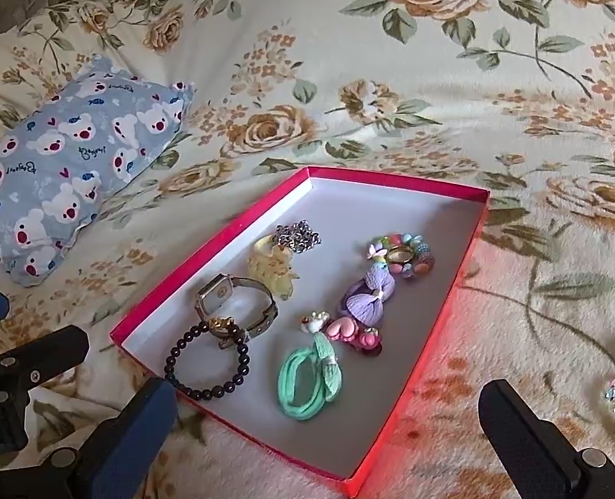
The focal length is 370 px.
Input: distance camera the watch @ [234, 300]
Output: 29.5 cm
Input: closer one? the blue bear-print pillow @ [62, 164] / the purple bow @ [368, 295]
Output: the purple bow
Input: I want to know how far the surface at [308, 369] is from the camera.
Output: 21.2 cm
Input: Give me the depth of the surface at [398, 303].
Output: 25.3 cm
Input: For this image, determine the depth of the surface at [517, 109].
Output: 48.3 cm
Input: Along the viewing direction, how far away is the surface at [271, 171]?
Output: 55.9 cm
